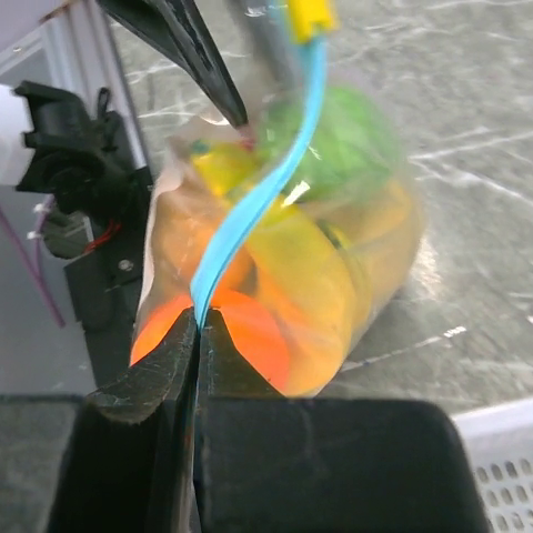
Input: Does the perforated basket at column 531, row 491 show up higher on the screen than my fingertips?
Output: no
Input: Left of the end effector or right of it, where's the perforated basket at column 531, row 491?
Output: right
